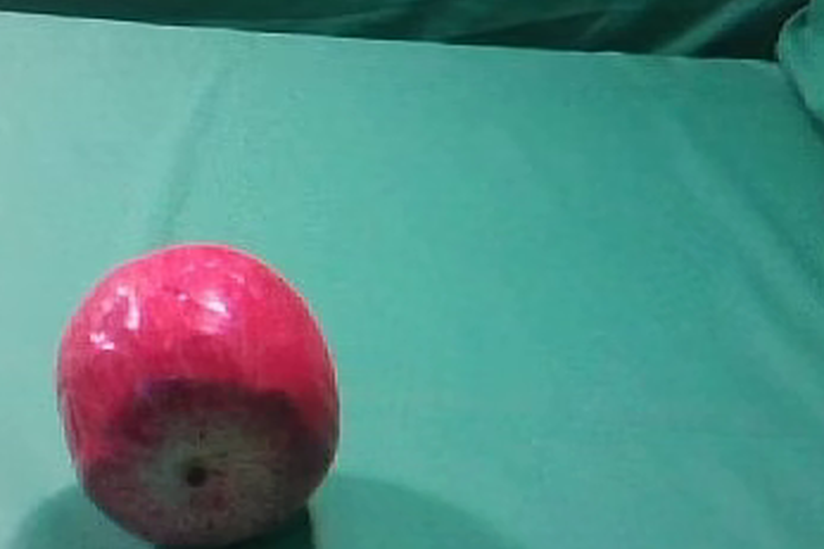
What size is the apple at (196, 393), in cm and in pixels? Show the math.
Real size ≈ 8.0 cm
Edge pixels: (154, 252), (241, 541)
Apparent size = sqrt((241 - 154)^2 + (541 - 252)^2) = 302 px
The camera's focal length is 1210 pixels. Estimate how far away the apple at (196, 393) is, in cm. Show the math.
Distance from the camera = focal length * real size / apparent size = 1210 * 8.0 / 302 = 32.1 cm
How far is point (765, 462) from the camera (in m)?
0.388
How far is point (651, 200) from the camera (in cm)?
53.6
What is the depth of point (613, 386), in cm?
41.9
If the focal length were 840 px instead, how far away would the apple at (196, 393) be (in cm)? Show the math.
Distance from the camera = focal length * real size / apparent size = 840 * 8.0 / 302 = 22.3 cm
